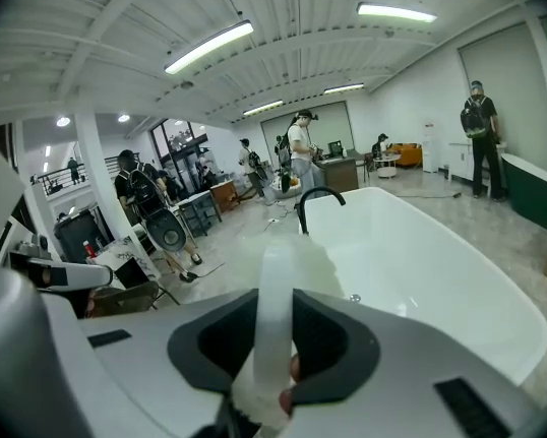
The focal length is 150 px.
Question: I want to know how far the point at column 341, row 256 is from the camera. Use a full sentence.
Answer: The distance from the camera to the point at column 341, row 256 is 1.18 metres.

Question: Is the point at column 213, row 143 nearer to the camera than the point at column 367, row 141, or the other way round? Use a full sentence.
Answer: Of the point at column 367, row 141 and the point at column 213, row 143, the camera is closer to the point at column 367, row 141.

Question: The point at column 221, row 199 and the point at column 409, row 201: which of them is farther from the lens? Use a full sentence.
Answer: Ranking the point at column 221, row 199 and the point at column 409, row 201 by depth, the farther comes out as the point at column 221, row 199.

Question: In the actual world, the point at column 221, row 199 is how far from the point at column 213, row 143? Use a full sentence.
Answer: The distance separating the point at column 221, row 199 and the point at column 213, row 143 is roughly 2.77 metres.

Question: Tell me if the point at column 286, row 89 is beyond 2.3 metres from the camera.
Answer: yes

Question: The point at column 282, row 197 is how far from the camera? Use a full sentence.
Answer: Judging by eye, the point at column 282, row 197 is 3.66 metres from the camera.

